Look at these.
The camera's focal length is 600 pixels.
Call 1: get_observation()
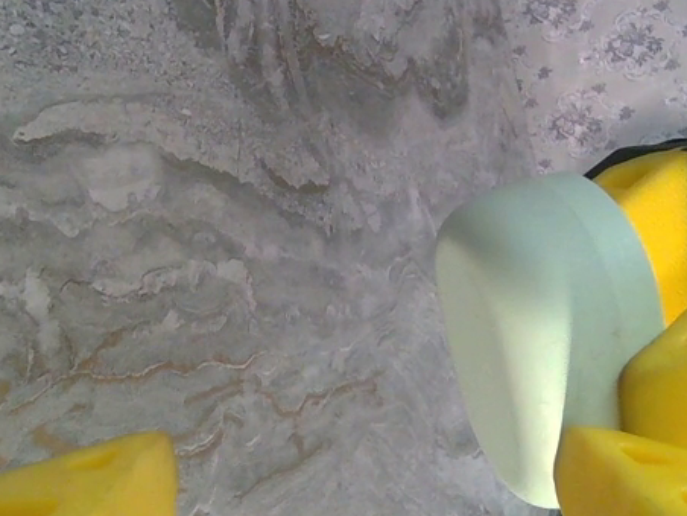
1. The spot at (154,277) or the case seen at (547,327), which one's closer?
The case seen at (547,327).
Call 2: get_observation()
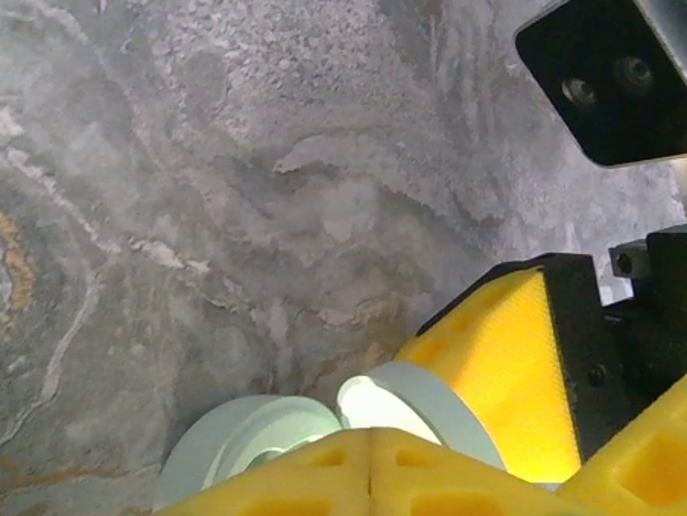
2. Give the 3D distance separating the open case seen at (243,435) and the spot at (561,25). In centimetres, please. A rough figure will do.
About 11 centimetres.
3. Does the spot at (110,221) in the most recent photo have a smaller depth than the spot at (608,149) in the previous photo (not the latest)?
Yes.
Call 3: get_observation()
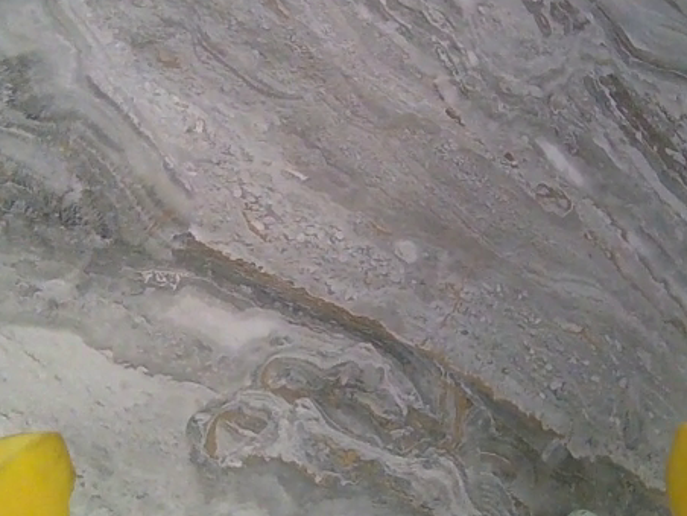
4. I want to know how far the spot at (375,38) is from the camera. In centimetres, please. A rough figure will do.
About 29 centimetres.
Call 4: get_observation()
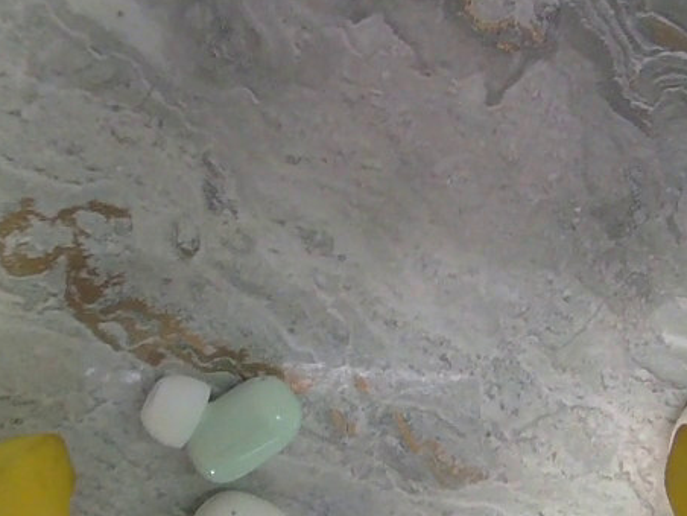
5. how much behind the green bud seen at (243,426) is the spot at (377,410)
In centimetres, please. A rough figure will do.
About 2 centimetres.
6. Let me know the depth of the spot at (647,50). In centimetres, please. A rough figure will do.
About 12 centimetres.
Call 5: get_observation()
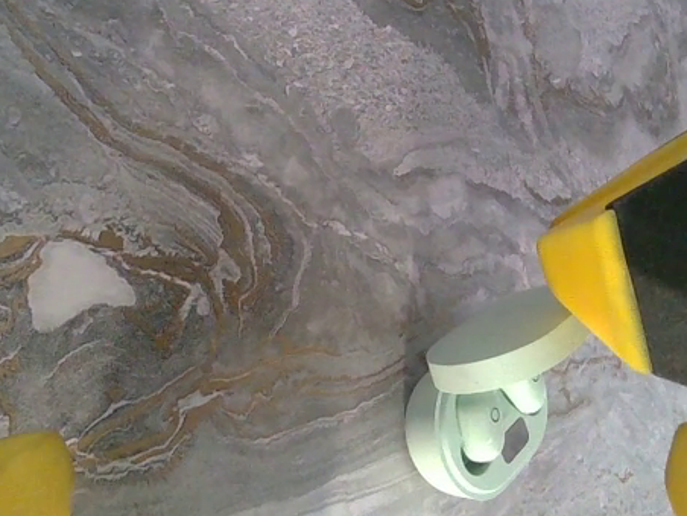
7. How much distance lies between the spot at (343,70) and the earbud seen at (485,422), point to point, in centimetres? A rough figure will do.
About 12 centimetres.
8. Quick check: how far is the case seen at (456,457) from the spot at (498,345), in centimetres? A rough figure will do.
About 4 centimetres.
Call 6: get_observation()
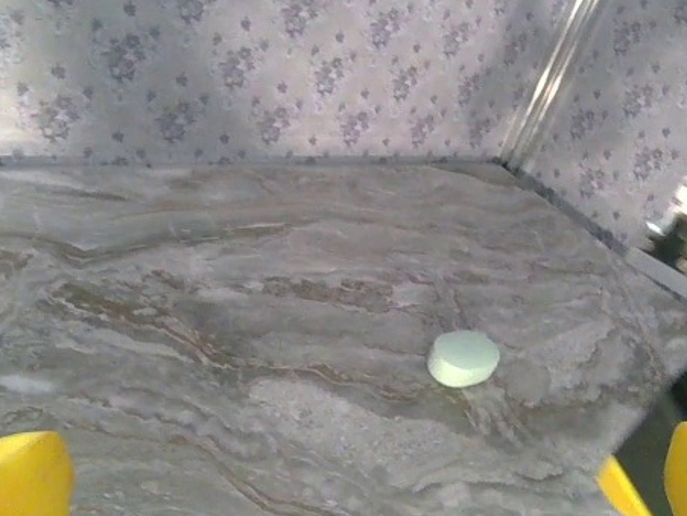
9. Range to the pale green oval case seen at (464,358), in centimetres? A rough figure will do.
About 46 centimetres.
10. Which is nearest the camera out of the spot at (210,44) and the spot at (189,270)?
The spot at (189,270).
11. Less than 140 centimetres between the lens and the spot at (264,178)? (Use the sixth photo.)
Yes.
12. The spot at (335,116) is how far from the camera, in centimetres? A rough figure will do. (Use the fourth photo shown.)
About 11 centimetres.
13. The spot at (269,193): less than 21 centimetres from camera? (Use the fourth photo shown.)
Yes.
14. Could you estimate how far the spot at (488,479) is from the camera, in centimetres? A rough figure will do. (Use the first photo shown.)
About 32 centimetres.
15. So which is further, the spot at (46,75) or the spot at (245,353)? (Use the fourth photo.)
The spot at (245,353).
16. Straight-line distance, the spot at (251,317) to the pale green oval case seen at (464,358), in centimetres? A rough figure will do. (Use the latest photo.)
About 17 centimetres.
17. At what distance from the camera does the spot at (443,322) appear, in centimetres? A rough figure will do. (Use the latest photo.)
About 53 centimetres.
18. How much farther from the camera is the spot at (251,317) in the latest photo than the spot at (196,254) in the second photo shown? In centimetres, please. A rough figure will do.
35 centimetres.
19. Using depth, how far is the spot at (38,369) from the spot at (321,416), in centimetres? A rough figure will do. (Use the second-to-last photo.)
About 7 centimetres.
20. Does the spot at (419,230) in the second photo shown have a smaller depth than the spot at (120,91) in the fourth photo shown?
No.
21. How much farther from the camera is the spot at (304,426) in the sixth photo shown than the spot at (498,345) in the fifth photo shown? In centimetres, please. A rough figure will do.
25 centimetres.
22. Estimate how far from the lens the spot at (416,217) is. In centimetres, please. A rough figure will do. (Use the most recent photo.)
About 68 centimetres.
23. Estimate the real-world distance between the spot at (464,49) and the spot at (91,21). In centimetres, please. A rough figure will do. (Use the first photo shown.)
About 31 centimetres.
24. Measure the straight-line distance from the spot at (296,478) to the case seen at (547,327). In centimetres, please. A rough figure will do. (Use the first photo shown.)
About 12 centimetres.
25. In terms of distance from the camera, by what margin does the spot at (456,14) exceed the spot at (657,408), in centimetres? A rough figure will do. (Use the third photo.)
About 6 centimetres.
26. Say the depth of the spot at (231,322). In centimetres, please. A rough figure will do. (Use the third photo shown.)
About 20 centimetres.
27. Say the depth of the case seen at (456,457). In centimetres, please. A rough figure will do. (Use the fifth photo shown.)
About 17 centimetres.
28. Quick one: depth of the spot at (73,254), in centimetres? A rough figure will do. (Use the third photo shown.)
About 19 centimetres.
